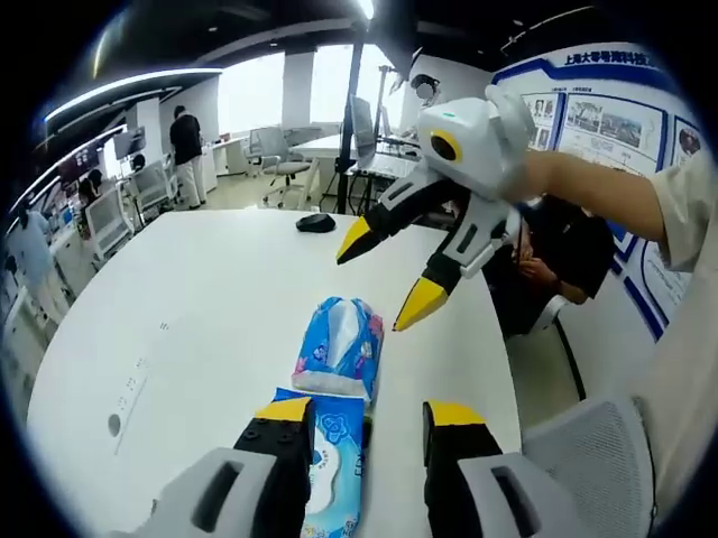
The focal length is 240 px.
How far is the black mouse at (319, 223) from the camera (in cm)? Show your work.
Physical span ≈ 10.0 cm
Endpoints: (296, 223), (336, 223)
Apparent span = 336 - 296 = 40 px
Distance = focal length · physical span / apparent span = 240 · 10.0 / 40 = 60.0 cm
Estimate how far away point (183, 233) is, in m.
0.541
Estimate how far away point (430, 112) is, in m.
0.123
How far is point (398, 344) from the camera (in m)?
0.342
